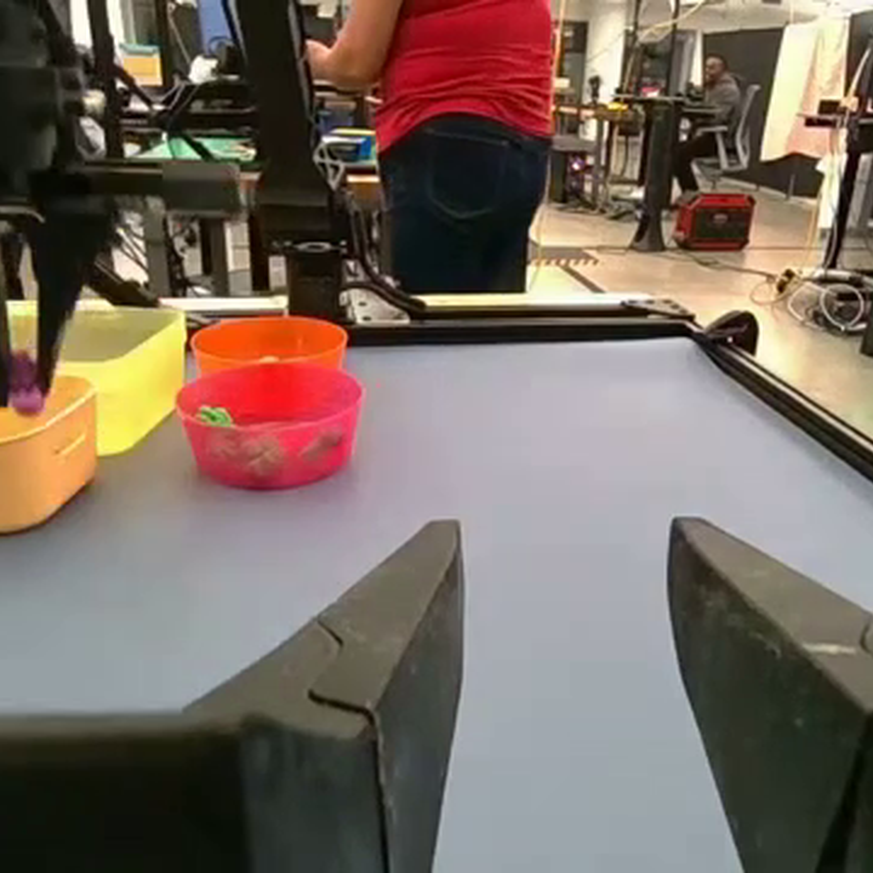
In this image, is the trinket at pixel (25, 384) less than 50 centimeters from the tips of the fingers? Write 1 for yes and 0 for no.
1

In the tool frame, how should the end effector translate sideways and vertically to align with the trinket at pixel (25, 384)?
19.7 centimeters to the left, then 3.6 centimeters down

